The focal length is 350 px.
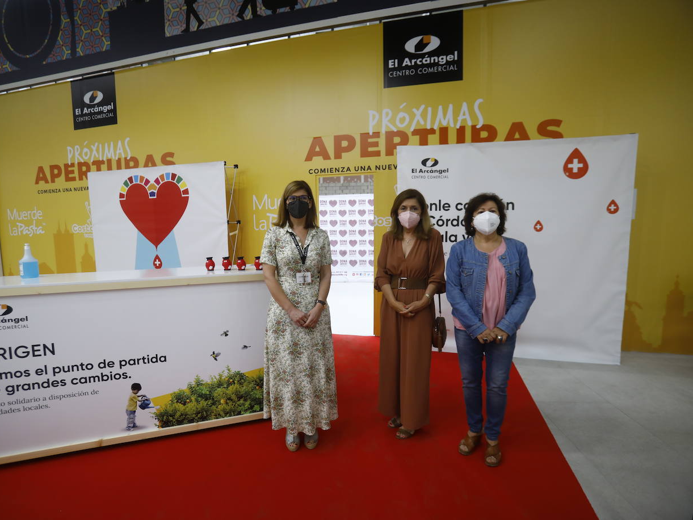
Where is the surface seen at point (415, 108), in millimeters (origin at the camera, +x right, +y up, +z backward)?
(767, 1694, -3884)

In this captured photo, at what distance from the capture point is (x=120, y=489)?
178 cm

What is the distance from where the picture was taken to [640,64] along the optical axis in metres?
3.45

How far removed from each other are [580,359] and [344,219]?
430 cm

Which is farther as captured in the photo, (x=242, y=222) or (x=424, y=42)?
(x=242, y=222)

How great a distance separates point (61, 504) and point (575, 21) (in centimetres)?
548

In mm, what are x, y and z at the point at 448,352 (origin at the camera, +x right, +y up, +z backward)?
(1093, -999, -3775)

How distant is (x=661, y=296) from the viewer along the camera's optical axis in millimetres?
3613

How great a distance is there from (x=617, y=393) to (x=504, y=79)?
124 inches

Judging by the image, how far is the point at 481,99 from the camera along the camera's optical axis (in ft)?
12.3

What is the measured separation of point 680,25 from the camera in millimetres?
3368

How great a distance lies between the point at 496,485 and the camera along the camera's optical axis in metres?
1.82

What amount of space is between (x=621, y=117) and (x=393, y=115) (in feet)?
7.41

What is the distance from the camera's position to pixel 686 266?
11.6 ft

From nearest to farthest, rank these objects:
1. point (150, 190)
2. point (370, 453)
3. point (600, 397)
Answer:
point (370, 453), point (600, 397), point (150, 190)

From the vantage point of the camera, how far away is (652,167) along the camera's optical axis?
11.5ft

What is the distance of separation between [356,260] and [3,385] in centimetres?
537

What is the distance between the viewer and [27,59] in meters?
5.00

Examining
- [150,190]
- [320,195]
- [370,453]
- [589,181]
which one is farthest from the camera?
[320,195]

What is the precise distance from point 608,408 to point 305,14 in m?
4.83

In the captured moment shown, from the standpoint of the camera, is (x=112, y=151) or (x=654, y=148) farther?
(x=112, y=151)

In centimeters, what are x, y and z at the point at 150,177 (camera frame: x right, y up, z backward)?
(-252, 106, -438)
